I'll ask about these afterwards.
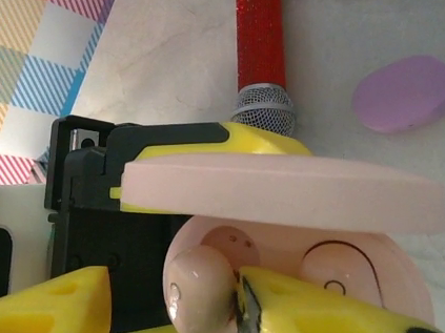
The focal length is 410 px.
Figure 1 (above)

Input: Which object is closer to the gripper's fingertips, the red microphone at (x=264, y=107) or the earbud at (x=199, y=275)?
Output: earbud
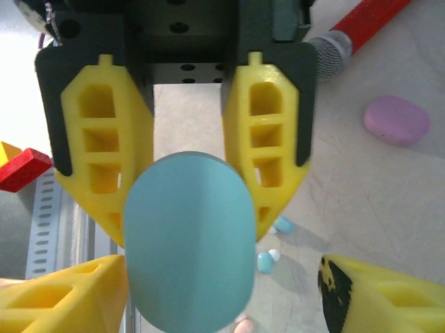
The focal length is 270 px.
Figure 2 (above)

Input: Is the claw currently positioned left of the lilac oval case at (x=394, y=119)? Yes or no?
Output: yes
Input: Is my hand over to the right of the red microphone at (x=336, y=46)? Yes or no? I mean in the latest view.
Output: no
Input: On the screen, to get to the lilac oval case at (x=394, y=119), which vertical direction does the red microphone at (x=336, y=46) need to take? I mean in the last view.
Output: down
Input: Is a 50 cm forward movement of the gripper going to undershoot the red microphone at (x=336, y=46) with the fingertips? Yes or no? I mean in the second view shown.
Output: no
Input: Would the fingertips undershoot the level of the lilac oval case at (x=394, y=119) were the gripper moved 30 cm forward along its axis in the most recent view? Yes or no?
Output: no
